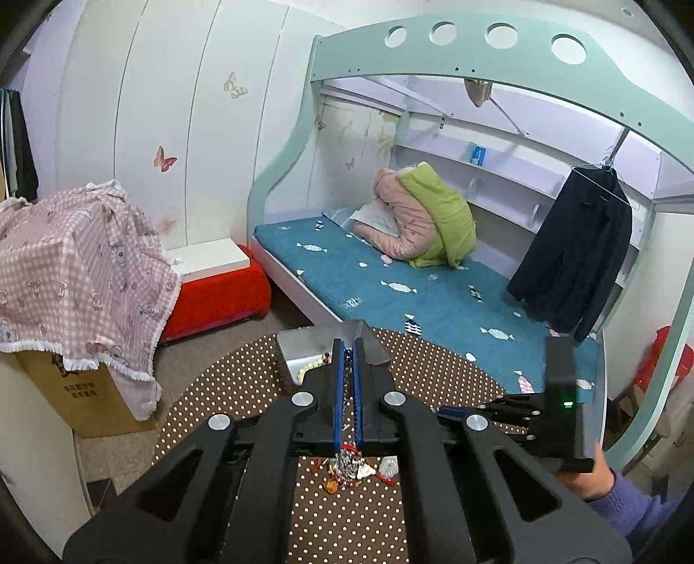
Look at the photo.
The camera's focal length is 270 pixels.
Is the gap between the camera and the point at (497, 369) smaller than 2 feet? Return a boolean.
False
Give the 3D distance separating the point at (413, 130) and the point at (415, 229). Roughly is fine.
~3 feet
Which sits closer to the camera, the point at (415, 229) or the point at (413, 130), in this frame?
The point at (415, 229) is closer to the camera.
